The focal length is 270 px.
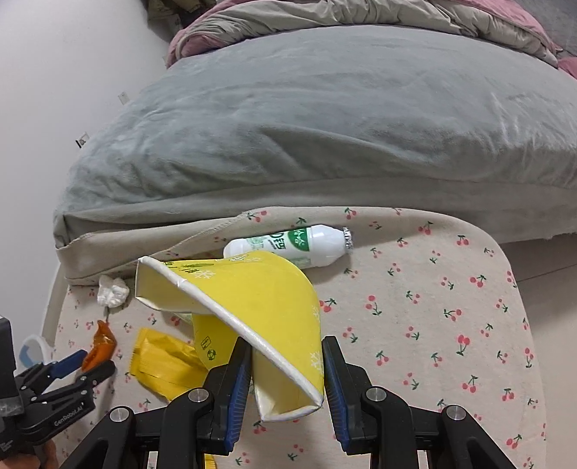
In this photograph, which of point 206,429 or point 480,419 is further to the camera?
point 480,419

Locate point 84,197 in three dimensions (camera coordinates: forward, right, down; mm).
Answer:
(235, -225, -51)

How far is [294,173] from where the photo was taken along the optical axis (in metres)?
0.24

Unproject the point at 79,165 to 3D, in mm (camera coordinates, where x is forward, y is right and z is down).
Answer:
(245, -249, -95)

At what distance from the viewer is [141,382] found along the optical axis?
20.0cm

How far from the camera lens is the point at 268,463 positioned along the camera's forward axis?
151mm

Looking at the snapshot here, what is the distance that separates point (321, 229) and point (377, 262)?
0.206ft

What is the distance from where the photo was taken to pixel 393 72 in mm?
298

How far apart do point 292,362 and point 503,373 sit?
205 millimetres

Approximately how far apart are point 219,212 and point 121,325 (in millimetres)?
177

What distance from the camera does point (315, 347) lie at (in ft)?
0.30

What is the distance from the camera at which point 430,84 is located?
27.2 cm

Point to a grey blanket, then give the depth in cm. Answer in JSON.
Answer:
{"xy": [329, 122], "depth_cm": 23.1}

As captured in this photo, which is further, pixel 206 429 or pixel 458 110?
pixel 458 110

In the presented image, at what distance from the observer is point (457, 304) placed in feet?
0.64

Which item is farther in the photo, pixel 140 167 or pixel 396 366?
pixel 140 167

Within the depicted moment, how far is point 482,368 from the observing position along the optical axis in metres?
0.16

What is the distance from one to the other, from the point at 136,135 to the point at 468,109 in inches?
14.83

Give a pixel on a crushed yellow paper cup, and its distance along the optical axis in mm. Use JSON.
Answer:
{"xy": [259, 305], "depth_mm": 97}
